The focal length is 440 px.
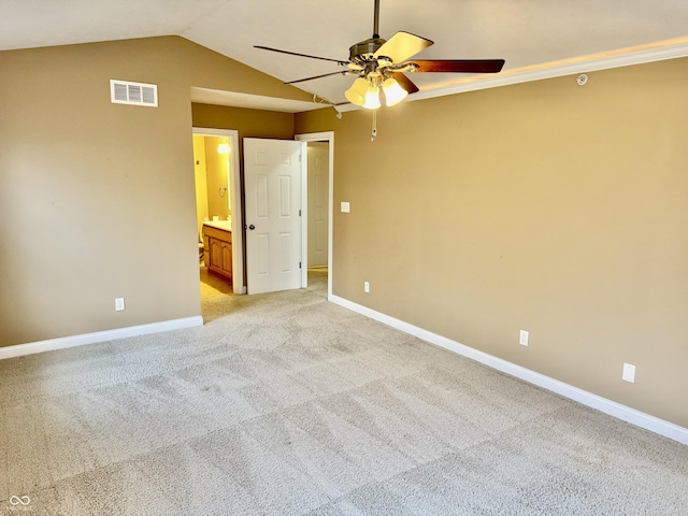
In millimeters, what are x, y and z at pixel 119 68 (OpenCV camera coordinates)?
(-1972, -1669, 3873)

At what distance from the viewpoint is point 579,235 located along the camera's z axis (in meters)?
3.03

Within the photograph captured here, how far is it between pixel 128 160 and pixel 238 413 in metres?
2.56

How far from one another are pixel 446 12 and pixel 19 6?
250cm

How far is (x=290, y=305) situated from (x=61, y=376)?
8.35 ft

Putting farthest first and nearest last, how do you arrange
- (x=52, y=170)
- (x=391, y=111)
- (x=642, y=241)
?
(x=391, y=111) > (x=52, y=170) > (x=642, y=241)

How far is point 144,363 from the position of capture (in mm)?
3709

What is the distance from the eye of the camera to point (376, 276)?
4906 millimetres

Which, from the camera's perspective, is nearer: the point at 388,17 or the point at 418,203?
the point at 388,17

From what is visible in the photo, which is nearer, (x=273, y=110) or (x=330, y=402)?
(x=330, y=402)

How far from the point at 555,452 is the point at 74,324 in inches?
157

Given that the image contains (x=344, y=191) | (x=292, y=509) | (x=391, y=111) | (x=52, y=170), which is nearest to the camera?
(x=292, y=509)

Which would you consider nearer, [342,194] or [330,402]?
[330,402]

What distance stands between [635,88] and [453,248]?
179 centimetres

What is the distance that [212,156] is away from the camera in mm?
7812

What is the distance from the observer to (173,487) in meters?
2.24

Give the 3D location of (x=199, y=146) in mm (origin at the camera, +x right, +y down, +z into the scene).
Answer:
(-2589, -1992, 7883)

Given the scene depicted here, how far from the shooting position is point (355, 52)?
2.23 meters

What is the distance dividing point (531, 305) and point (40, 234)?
4.07 metres

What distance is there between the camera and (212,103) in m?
5.29

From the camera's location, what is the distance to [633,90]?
8.82 feet

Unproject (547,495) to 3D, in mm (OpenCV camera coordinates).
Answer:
(1025, 1192, 2215)

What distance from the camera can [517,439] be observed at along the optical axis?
8.83 ft
